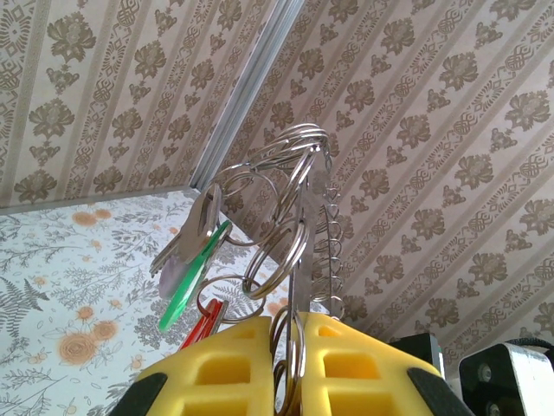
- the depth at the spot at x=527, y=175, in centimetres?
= 61.8
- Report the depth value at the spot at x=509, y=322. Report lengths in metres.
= 0.666
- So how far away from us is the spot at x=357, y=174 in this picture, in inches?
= 30.3
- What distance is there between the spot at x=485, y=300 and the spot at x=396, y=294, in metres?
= 0.173
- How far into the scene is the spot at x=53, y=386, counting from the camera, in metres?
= 0.389
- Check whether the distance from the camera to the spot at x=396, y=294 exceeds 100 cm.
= No.
